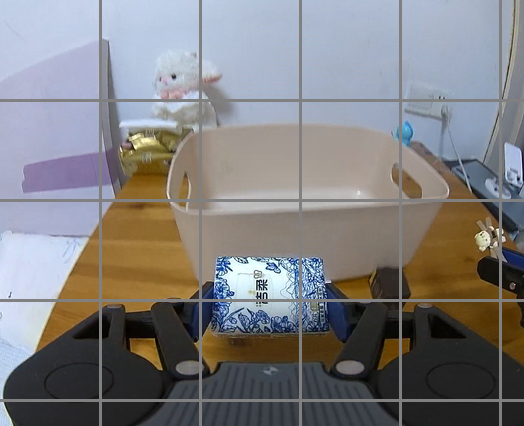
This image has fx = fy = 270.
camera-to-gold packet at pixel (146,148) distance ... 484 mm.
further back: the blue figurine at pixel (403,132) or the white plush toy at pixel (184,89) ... The blue figurine.
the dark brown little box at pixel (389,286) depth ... 254 mm.
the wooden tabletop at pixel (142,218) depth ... 395 mm.
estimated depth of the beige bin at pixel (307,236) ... 233 mm.
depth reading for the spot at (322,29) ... 532 mm.
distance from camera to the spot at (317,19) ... 517 mm.
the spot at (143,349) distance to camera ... 226 mm.
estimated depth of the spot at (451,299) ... 268 mm.
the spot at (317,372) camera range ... 57 mm.
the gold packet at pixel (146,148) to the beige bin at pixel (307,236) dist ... 390 mm.
